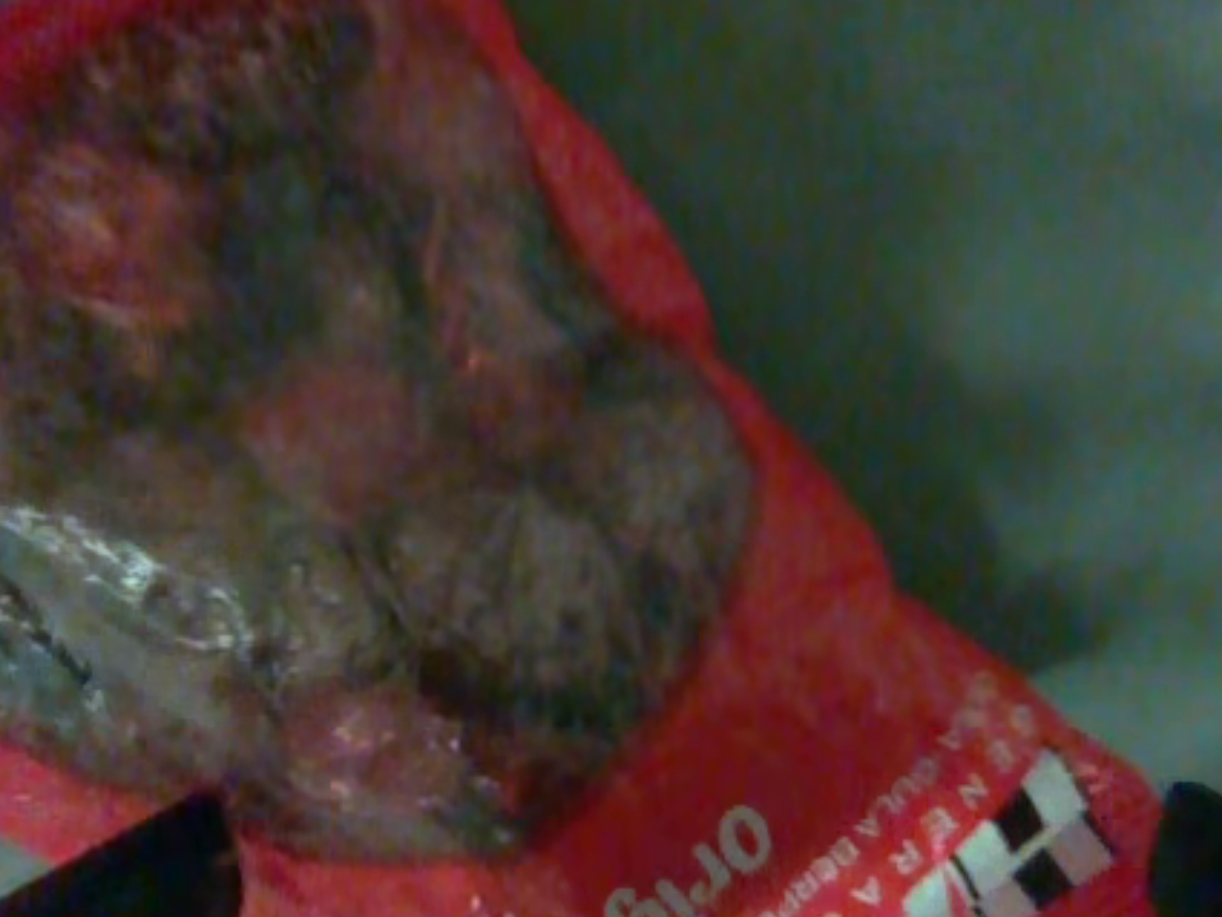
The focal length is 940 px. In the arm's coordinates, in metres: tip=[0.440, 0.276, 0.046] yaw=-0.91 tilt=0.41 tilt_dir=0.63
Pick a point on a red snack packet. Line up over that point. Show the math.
Red snack packet: pixel (958, 901)
Going straight down, the gripper lands at: (689, 763)
Offset right in the image ≈ 0.026 m
Offset up in the image ≈ -0.005 m
Image right, in the arm's axes = (cos(yaw), sin(yaw)) = (cos(-0.91), sin(-0.91)) = (0.614, -0.790)
Image up, in the arm's axes = (-sin(yaw), cos(yaw)) = (0.790, 0.614)
Move = offset right × image right + offset up × image up = 0.026 × (0.614, -0.790) + (-0.005) × (0.790, 0.614) = (0.012, -0.024) m
Target = tip + move = (0.440, 0.276) + (0.012, -0.024) = (0.452, 0.252) m
Distance to move = √(0.012² + (-0.024)²) = 0.027 m
Already lined up (within 0.02 m)? 0.027 ≥ 0.02, so no
